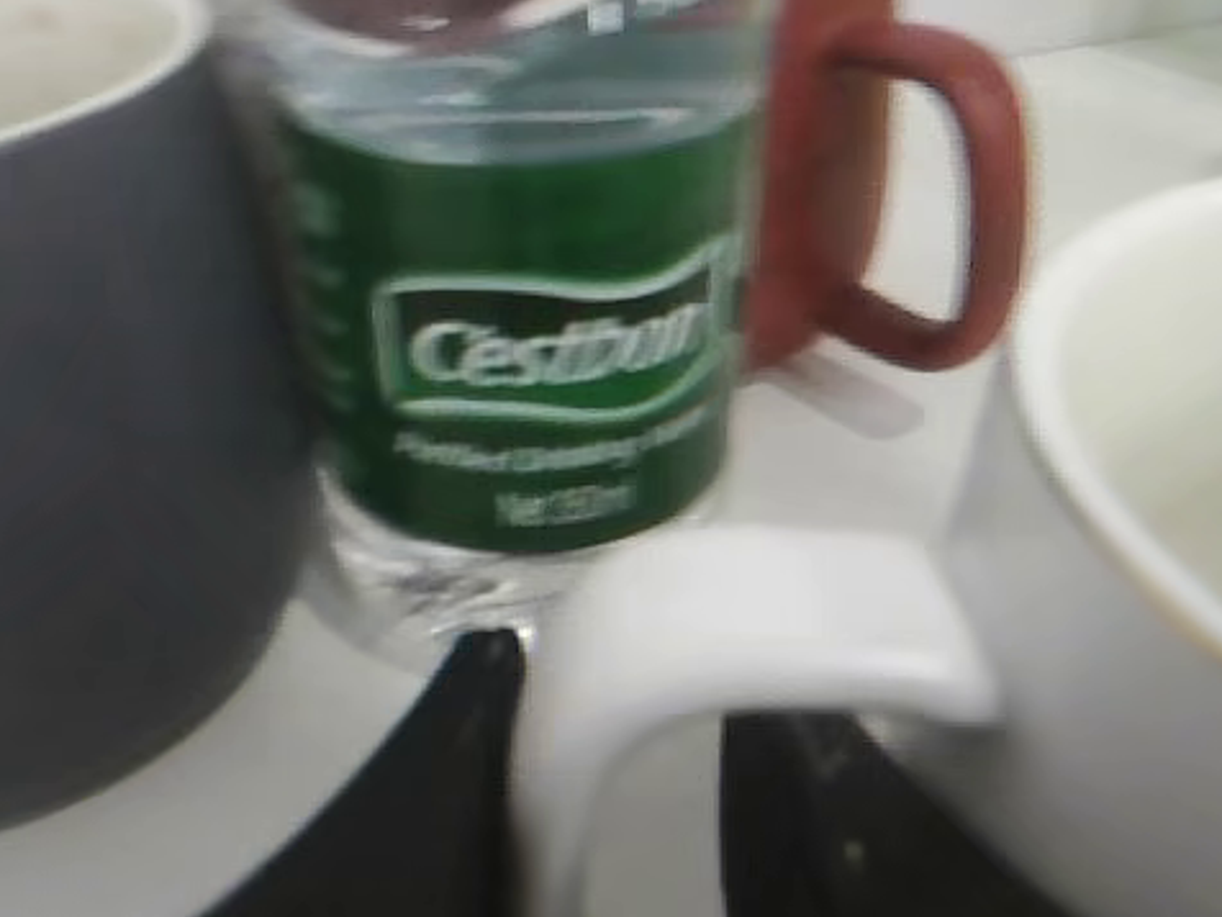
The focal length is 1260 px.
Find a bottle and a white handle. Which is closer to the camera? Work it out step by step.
Bottle: at (519, 21), depth ≈ 12.6 cm
White handle: at (694, 620), depth ≈ 9.1 cm
Comparison: 9.1 < 12.6
Closer to the camera: white handle
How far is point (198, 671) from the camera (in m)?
0.161
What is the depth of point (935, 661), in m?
0.087
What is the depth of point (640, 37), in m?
0.130
